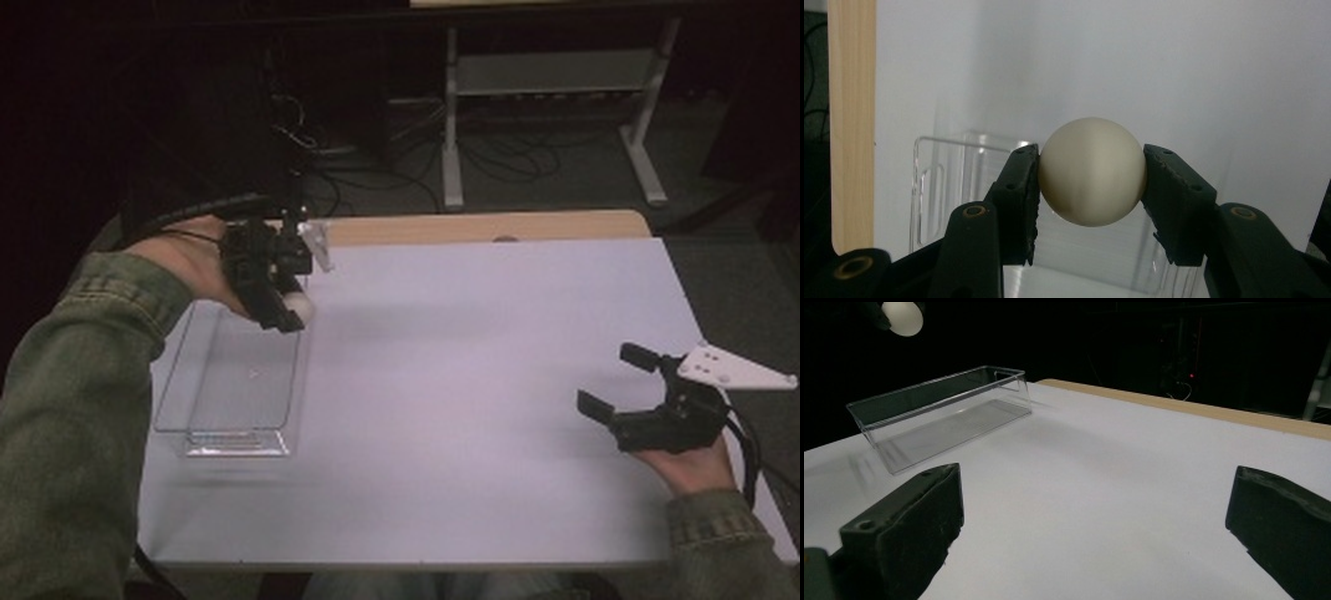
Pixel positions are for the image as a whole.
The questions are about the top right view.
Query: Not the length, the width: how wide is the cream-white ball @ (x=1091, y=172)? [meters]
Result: 0.034 m
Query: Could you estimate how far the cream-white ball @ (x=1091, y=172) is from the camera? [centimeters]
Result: 8.0 cm
